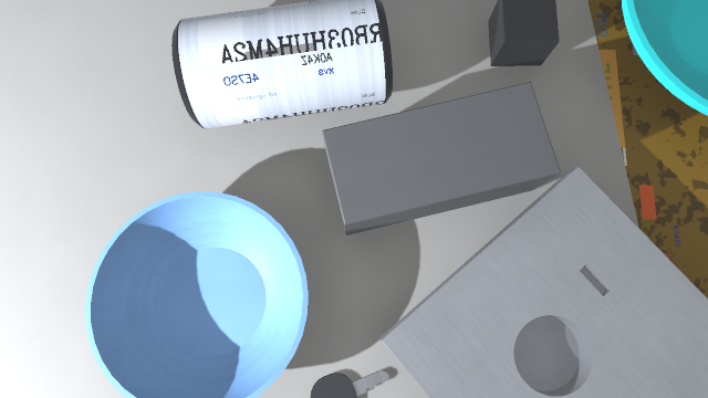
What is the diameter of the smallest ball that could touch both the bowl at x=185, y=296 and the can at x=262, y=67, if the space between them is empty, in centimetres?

Approx. 4.1 cm

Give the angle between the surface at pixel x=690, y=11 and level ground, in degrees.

Approx. 0 degrees

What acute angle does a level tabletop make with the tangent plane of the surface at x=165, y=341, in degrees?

Approx. 33 degrees

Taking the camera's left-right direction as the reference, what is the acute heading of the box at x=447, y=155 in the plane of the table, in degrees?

Approx. 14 degrees

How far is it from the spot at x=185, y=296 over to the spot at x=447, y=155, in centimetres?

Approx. 18.1 cm

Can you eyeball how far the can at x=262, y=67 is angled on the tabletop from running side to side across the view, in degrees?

Approx. 8 degrees

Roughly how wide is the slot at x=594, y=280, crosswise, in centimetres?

Approx. 0.5 cm

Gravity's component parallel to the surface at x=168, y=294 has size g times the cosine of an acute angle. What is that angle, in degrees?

Approx. 90 degrees

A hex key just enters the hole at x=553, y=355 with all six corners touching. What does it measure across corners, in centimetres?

Approx. 4.4 cm

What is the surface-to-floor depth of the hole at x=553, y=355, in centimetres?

Approx. 1.7 cm

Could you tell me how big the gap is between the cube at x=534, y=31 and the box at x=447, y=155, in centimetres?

Approx. 3.3 cm

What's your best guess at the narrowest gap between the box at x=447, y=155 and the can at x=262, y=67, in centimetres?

Approx. 1.5 cm

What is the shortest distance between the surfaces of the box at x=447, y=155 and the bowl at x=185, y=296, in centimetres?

Approx. 3.0 cm

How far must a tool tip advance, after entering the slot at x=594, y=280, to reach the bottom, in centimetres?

Approx. 0.4 cm

